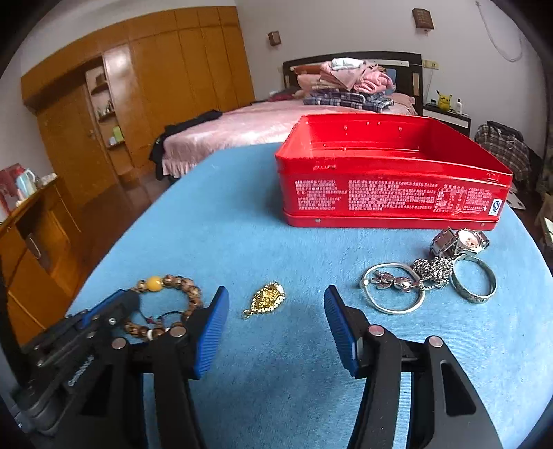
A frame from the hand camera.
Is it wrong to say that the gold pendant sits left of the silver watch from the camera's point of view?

no

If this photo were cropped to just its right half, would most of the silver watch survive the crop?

yes

